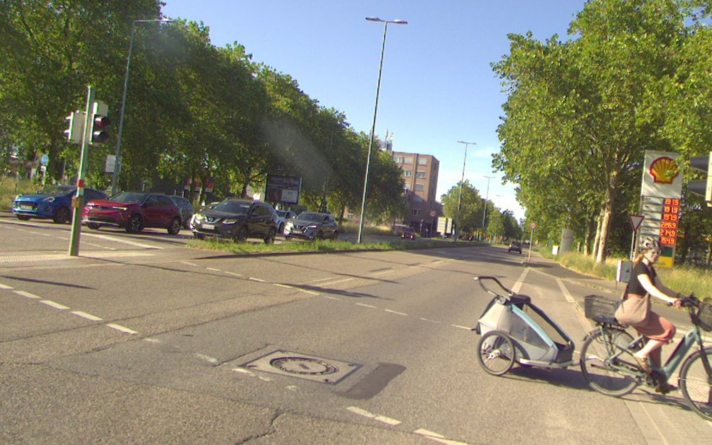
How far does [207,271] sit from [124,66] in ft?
115

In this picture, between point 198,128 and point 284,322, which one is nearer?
point 284,322

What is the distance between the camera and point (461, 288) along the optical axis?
58.4 ft

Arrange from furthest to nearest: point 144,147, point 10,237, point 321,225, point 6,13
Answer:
point 144,147, point 6,13, point 321,225, point 10,237

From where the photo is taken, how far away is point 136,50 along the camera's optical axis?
45046mm

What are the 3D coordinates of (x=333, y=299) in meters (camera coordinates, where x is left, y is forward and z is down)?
(0.39, 11.85, 1.38)

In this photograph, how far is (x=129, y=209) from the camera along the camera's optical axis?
23438 mm

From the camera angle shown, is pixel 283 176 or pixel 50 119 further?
pixel 283 176

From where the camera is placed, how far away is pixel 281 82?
73.8 m

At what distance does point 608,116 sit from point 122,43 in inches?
1330

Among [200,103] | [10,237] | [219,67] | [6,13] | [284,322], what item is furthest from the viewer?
[200,103]

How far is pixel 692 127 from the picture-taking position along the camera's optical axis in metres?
22.7

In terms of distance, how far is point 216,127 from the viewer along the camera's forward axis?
184 feet

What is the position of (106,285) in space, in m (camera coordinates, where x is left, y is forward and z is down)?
(3.72, 10.13, 0.92)

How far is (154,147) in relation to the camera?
5127 centimetres

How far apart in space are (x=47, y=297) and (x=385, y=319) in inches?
184

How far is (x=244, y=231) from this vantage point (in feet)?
79.2

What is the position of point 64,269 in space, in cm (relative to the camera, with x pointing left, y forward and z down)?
(476, 1113, 76)

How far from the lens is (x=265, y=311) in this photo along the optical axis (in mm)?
9541

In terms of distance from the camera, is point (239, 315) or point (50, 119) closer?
point (239, 315)

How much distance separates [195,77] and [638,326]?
1980 inches

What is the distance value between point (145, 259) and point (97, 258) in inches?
48.6

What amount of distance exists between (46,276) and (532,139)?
2783 cm
